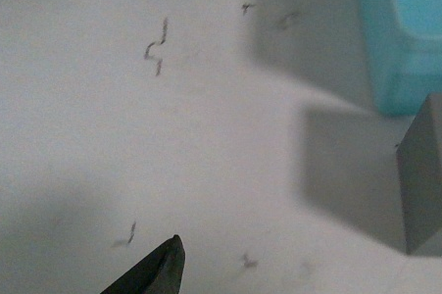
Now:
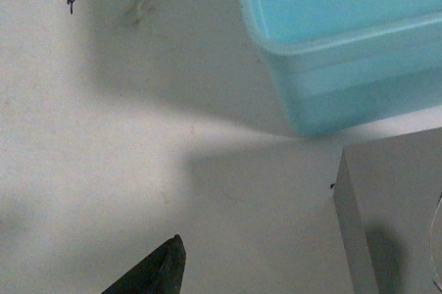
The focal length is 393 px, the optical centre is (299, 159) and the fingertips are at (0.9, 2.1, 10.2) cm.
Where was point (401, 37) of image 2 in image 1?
out of view
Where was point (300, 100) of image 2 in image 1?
[402, 74]
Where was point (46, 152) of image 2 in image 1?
[219, 86]
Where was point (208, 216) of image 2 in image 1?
[316, 145]
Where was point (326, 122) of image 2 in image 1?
[405, 100]
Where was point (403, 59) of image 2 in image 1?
out of view
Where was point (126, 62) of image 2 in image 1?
[275, 48]
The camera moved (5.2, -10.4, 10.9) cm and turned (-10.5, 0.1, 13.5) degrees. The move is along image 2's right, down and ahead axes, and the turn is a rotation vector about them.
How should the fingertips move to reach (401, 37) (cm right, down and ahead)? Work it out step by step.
Match in image 1: out of view, so can't triangulate
Estimated depth ≈ 12.7 cm
Right of the camera = (x - centre x) * depth / focal length = (401 - 299) * 12.7 / 393 = 3.3 cm
Down from the camera = (y - centre y) * depth / focal length = (37 - 159) * 12.7 / 393 = -3.9 cm
Offset = (right, down, depth) - fingertips = (3.3, -3.9, 12.7) - (0.9, 2.1, 10.2) = (2.4, -6.0, 2.5) cm
Between the fingers? no
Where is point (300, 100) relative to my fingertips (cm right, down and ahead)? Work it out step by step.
Match in image 1: (402, 74)
Lens distortion: small
With the camera's turn undone = (402, 74) rotated by (10.5, -0.1, -13.5) degrees = (375, -28)
Disparity in y = -28 - 100 = -128 px
Pixels from centre = -28 - 159 = -187 px
Depth = (focal length * move down - pixels from centre * move ahead) / disparity = (393 * (-10.4) - (-187) * 10.9) / (-128) = (-4087.2 - (-2038.3)) / (-128) = -2048.9 / (-128) = 16.0 cm
Right of the camera = (x - centre x) * depth / focal length = (300 - 299) * 16.0 / 393 = 0.0 cm
Down from the camera = (y - centre y) * depth / focal length = (100 - 159) * 16.0 / 393 = -2.4 cm
Offset = (right, down, depth) - fingertips = (0.0, -2.4, 16.0) - (0.9, 2.1, 10.2) = (-0.9, -4.5, 5.8) cm
Between the fingers? no
